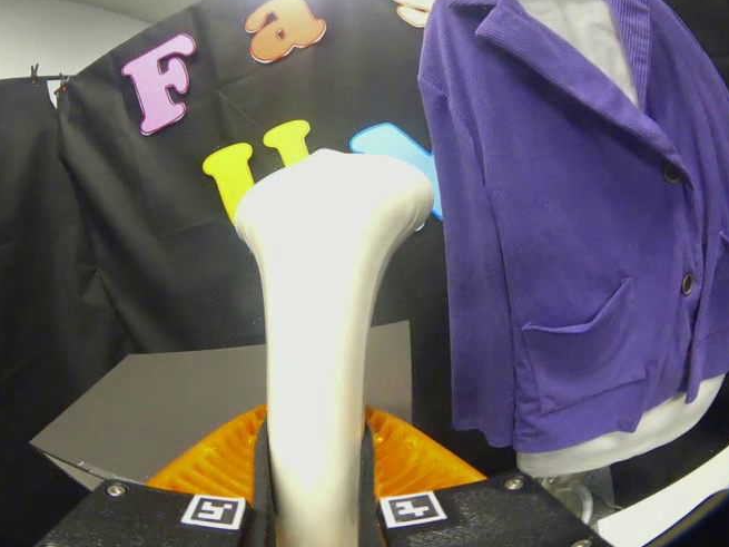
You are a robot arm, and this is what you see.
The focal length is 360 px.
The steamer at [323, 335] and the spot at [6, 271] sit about 108.7 centimeters from each other.
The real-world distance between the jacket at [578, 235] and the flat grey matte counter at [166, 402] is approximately 53.0 centimeters.
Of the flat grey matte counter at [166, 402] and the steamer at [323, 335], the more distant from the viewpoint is the flat grey matte counter.
